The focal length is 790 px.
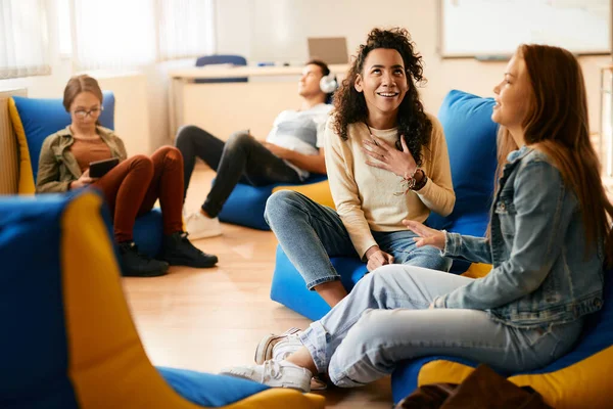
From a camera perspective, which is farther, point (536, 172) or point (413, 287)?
point (413, 287)

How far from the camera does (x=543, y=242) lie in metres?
1.69

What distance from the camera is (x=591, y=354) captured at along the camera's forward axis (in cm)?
181

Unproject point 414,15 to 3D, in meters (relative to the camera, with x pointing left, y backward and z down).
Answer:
(-1.12, -8.21, -1.96)

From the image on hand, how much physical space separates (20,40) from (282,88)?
3.05 metres

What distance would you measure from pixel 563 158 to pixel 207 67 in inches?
220

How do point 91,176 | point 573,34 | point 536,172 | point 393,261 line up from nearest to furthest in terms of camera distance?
1. point 536,172
2. point 393,261
3. point 91,176
4. point 573,34

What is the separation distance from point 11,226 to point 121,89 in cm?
470

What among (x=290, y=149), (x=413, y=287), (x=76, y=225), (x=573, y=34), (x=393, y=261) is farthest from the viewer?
(x=573, y=34)

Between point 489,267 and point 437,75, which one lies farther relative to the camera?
point 437,75

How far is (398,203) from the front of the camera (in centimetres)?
266

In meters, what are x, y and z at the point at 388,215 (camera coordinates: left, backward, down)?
(-0.28, -2.67, 0.04)

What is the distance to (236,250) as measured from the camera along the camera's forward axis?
404 cm

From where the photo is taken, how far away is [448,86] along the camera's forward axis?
27.0 feet

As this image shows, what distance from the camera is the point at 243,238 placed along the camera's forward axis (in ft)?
14.0

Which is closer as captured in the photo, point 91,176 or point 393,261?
point 393,261

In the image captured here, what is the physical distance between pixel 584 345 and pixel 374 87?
1.19 metres

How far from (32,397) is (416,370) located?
96cm

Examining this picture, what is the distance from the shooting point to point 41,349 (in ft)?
3.78

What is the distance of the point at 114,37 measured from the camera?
588cm

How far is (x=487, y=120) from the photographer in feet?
9.60

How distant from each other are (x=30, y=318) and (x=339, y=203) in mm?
1641

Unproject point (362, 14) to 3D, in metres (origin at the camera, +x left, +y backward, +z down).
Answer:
(-0.58, -8.24, -1.98)
